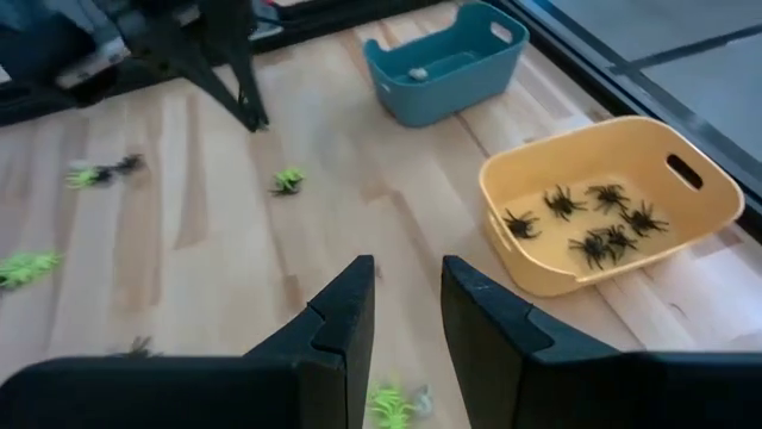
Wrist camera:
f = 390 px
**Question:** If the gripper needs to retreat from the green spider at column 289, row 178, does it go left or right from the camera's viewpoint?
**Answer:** right

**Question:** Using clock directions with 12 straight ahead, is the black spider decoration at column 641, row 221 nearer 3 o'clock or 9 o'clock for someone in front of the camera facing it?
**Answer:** 9 o'clock

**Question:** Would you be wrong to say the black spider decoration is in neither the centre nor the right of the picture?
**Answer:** yes

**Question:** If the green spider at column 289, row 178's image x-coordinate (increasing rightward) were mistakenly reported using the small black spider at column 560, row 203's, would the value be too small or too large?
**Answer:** too large

